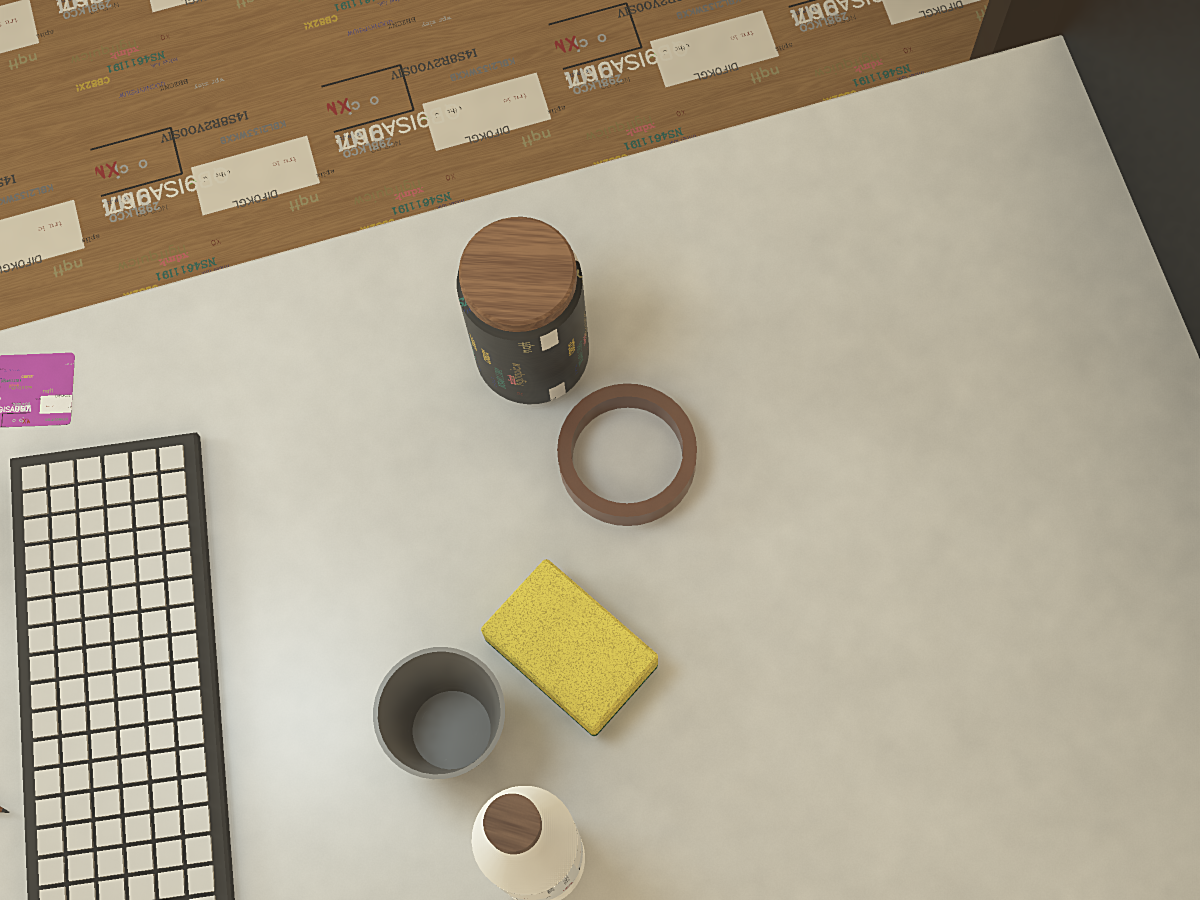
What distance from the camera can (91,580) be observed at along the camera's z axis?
3.910ft

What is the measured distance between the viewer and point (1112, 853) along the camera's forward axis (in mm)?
1136

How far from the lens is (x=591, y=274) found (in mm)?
1267

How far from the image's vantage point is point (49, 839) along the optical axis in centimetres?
114.1

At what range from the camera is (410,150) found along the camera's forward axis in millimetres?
2317

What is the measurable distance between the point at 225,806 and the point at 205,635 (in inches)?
4.47

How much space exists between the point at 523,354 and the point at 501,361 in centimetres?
2.5

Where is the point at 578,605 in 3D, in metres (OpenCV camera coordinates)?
(-0.014, 0.102, 1.161)

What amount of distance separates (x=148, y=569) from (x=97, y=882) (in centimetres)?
20.6

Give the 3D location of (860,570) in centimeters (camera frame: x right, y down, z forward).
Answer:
(17.6, 8.1, 119.6)

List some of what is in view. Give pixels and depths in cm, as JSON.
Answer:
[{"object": "keyboard", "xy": [119, 675], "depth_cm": 117.2}]

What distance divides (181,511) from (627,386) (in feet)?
1.034

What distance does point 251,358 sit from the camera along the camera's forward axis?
1.255 m

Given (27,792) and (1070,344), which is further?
(1070,344)

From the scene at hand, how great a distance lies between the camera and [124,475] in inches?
47.79

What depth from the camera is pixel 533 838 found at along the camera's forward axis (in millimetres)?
922

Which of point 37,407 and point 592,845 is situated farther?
point 37,407
